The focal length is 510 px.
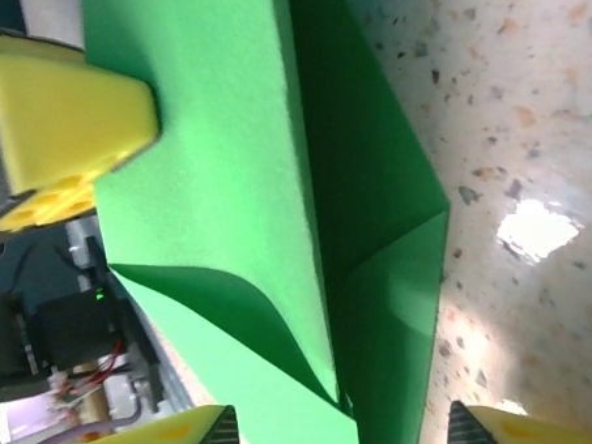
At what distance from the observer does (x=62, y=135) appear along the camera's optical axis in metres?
0.131

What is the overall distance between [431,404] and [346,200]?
4.9 centimetres

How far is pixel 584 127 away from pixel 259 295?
84 mm

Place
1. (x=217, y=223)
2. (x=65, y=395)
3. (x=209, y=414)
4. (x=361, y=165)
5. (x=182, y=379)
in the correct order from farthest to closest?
1. (x=65, y=395)
2. (x=182, y=379)
3. (x=217, y=223)
4. (x=361, y=165)
5. (x=209, y=414)

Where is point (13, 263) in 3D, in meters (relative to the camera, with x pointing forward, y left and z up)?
(0.470, 0.249, -0.037)

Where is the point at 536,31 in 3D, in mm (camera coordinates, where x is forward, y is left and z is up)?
(69, -34, 27)

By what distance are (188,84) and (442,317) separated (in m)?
0.077

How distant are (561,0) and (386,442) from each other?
98 millimetres

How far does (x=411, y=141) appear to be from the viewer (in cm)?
9.6

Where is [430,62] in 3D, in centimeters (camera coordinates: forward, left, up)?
(8.8, -2.3, 2.8)

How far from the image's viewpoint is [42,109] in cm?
13.0

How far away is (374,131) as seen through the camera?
0.335ft

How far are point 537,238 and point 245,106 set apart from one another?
0.201ft

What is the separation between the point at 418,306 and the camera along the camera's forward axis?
0.102 meters

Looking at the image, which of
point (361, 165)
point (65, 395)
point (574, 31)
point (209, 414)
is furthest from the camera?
point (65, 395)

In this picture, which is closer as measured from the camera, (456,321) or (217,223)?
(456,321)

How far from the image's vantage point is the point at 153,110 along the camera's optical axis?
5.37 inches

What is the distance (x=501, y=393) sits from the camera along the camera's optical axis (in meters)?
0.091

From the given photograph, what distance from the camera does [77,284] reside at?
0.509 metres

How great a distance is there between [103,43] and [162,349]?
0.924ft

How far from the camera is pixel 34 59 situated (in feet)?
0.420

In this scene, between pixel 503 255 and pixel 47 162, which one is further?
pixel 47 162
